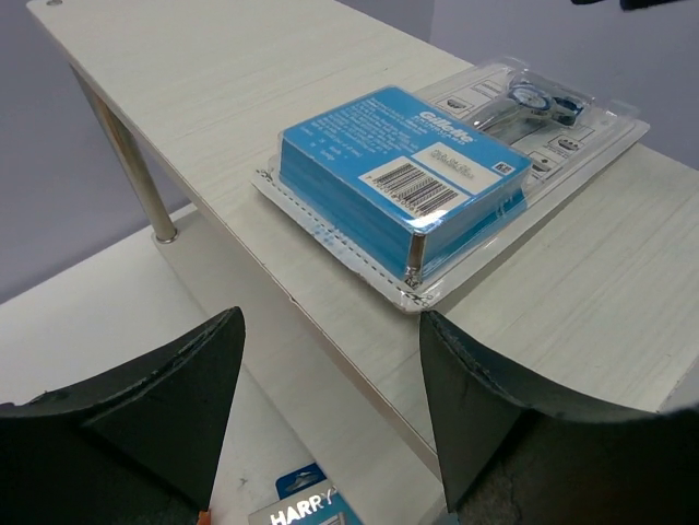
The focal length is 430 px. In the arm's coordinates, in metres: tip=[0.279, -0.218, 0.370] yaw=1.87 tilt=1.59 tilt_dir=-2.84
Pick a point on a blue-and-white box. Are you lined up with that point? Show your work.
Blue-and-white box: at (406, 179)
Going straight down, the gripper lands at: (333, 324)
Error right in the picture ≈ 0.027 m
Error up in the picture ≈ 0.049 m
Picture right, in the arm's axes = (cos(yaw), sin(yaw)) = (cos(1.87), sin(1.87)) = (-0.295, 0.956)
Picture up, in the arm's axes = (-sin(yaw), cos(yaw)) = (-0.956, -0.295)
Move = error right * picture right + error up * picture up = 0.027 * (-0.295, 0.956) + 0.049 * (-0.956, -0.295) = (-0.055, 0.011) m
Target = tip + move = (0.279, -0.218) + (-0.055, 0.011) = (0.224, -0.207) m
Length of the move = sqrt((-0.055)^2 + 0.011^2) = 0.056 m
Lined up (within 0.02 m)? 0.056 >= 0.02, so no
